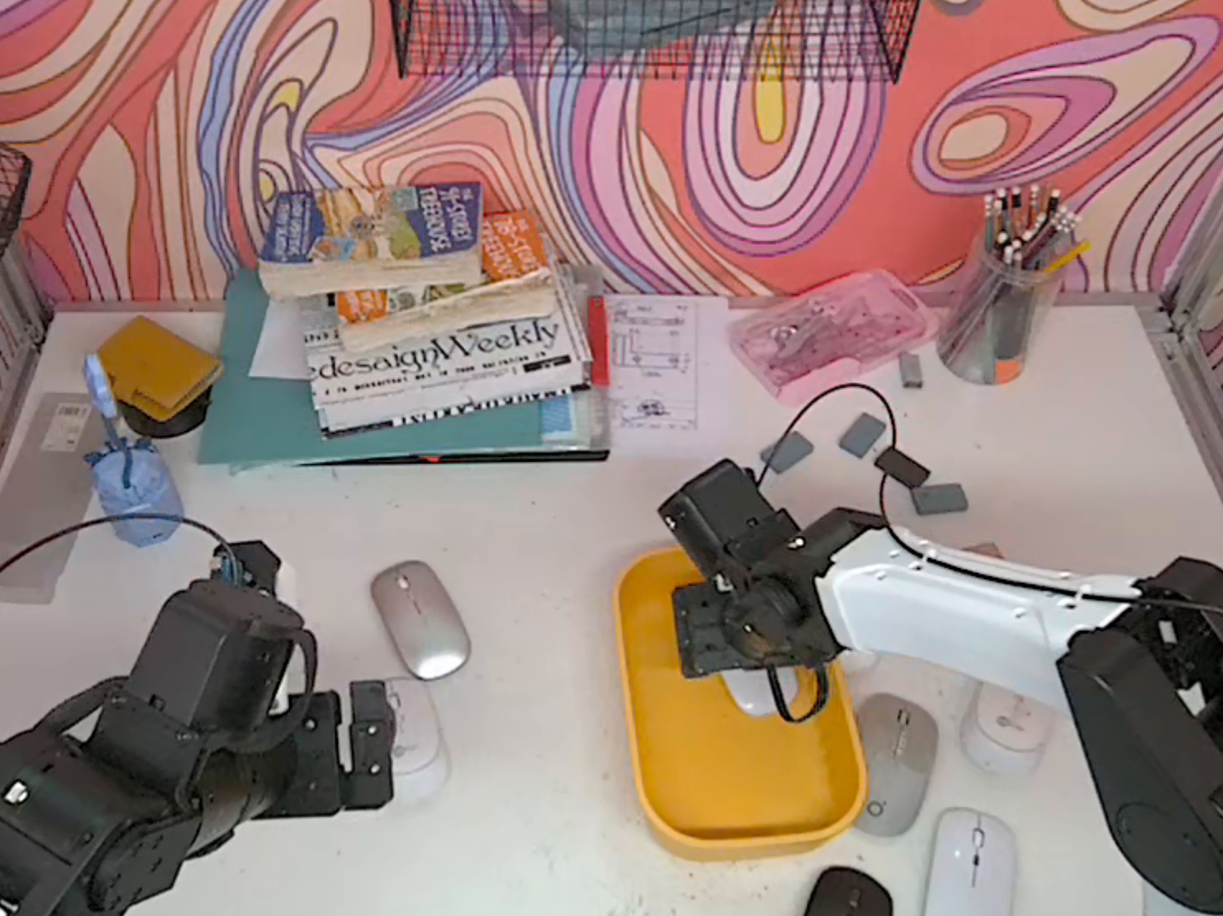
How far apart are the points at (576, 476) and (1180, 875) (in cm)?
65.4
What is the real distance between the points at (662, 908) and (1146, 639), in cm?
43.6
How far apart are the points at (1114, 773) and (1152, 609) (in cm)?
7.9
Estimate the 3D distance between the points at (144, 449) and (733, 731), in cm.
52.6
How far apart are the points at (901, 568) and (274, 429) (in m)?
0.65
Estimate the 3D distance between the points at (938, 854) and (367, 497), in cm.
54.8
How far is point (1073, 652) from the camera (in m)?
0.53
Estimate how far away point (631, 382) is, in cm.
116.5
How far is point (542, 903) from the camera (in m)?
0.86
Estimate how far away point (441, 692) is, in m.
0.96
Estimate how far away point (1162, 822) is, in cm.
51.0
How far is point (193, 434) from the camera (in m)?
1.12
